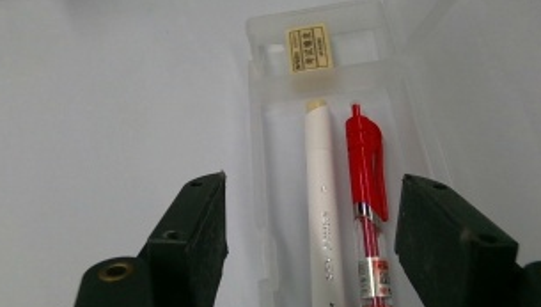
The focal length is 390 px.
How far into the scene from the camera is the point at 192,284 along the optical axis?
0.072m

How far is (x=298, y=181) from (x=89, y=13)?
19.1 cm

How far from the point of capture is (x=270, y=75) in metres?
0.215

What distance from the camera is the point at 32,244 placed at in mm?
190

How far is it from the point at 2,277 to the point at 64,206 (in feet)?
0.141

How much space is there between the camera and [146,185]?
0.195 metres

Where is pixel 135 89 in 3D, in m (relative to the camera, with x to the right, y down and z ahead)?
(-0.078, -0.037, 0.226)

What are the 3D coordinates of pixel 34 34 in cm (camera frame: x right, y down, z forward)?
(-15.9, -8.0, 26.4)

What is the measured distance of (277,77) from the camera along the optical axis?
20.3 cm

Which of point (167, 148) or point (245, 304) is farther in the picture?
point (167, 148)

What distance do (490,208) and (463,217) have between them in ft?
0.344

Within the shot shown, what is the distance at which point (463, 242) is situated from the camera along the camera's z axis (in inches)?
2.75

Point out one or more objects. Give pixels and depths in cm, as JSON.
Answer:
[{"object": "white pen", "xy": [323, 228], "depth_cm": 15.7}, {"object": "small eraser", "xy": [309, 47], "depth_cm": 20.3}, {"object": "red pen", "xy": [366, 174], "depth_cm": 16.8}]

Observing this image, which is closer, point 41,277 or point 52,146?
point 41,277

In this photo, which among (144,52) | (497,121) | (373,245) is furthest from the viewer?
(144,52)

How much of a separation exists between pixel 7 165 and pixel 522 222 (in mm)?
259

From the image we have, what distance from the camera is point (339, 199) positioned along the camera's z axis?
0.576 feet

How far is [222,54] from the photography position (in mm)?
228
